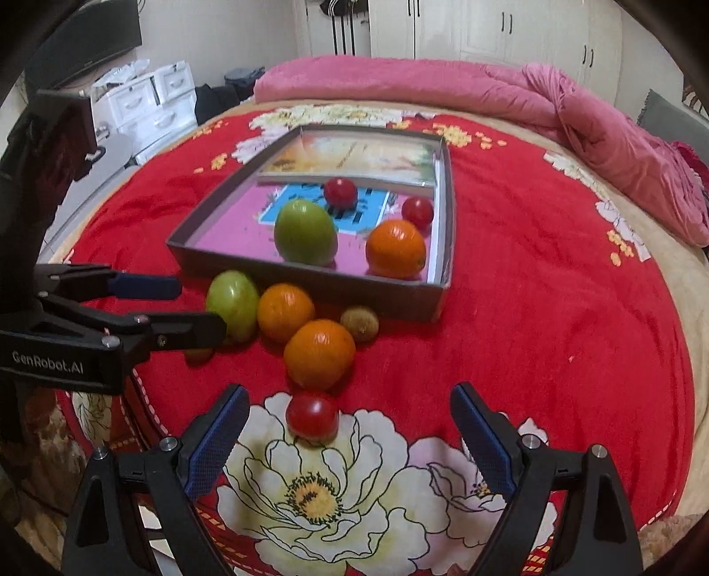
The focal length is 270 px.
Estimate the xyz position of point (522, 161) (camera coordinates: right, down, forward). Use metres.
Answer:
(0.256, -0.222, 0.302)

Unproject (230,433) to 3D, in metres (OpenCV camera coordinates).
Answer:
(-0.046, 0.047, 0.088)

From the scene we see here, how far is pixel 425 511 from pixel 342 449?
0.184 feet

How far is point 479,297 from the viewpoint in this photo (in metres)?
0.178

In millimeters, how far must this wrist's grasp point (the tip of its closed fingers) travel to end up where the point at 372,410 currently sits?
26

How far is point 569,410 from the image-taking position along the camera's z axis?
0.408 ft

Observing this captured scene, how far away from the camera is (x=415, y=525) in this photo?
0.103 meters

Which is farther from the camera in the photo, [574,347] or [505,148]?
[505,148]

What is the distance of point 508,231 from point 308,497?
0.878 ft

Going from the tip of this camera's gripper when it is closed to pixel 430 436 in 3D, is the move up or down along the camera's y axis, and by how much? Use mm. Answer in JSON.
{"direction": "down", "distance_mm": 30}

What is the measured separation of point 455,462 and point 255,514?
4.45 inches

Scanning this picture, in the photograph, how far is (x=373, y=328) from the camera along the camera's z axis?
0.163 m

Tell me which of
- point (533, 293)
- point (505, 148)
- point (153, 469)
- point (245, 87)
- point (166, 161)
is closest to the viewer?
point (153, 469)

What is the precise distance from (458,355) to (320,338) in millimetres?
84

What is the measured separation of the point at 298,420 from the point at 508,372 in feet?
0.415

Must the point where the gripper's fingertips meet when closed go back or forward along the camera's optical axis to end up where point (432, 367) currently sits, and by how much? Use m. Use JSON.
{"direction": "forward", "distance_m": 0.024}

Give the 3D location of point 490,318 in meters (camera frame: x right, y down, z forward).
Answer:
(0.094, 0.006, 0.168)

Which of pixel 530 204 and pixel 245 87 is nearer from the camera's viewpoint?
pixel 530 204

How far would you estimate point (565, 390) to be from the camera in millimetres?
132

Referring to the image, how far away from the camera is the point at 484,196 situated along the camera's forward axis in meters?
0.254

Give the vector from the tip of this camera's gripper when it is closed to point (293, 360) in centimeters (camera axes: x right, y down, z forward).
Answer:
(-3.3, -1.0, 1.3)

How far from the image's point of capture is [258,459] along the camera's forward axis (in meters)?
0.129

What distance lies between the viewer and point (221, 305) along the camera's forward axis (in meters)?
0.160

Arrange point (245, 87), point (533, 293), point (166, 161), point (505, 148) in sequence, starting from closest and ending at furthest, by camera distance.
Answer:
point (533, 293) < point (505, 148) < point (166, 161) < point (245, 87)

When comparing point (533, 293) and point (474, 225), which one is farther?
point (474, 225)

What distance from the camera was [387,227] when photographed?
0.557 feet

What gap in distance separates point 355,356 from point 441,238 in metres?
0.121
